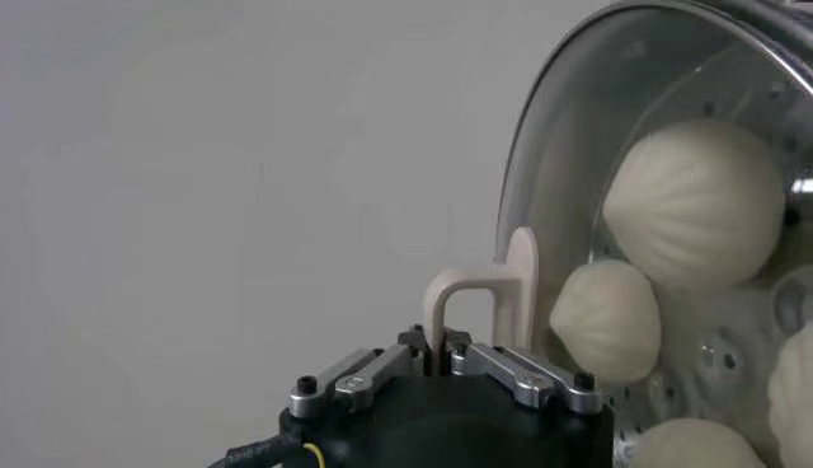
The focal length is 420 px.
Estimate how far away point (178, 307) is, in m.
0.49
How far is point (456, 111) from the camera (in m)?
0.47
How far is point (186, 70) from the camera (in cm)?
45.8
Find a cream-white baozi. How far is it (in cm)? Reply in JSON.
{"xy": [605, 317], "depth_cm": 24.3}
